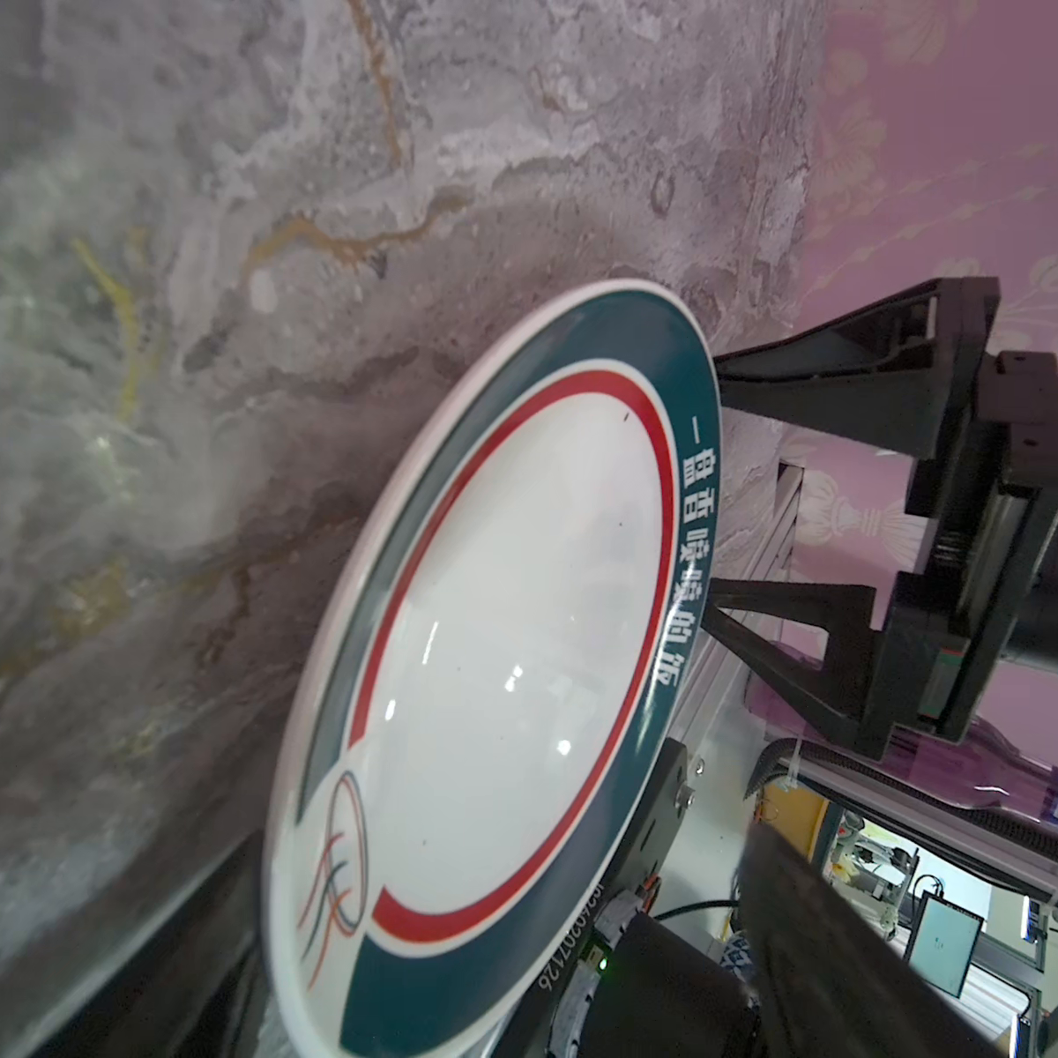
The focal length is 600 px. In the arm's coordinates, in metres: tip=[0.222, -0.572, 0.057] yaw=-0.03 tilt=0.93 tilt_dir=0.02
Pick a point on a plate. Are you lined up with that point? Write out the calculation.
Plate: at (495, 666)
Going straight down, the gripper lands at: (367, 762)
Offset right in the picture: about 0.039 m
Offset up in the picture: about -0.004 m
Picture right, in the arm's axes = (cos(yaw), sin(yaw)) = (cos(-0.03), sin(-0.03)) = (1.000, -0.030)
Picture up, in the arm's axes = (-sin(yaw), cos(yaw)) = (0.030, 1.000)
Move = offset right * picture right + offset up * picture up = 0.039 * (1.000, -0.030) + (-0.004) * (0.030, 1.000) = (0.039, -0.005) m
Target = tip + move = (0.222, -0.572) + (0.039, -0.005) = (0.261, -0.577) m
Distance to move = sqrt(0.039^2 + (-0.005)^2) = 0.039 m
Lined up (within 0.02 m)? 0.039 >= 0.02, so no
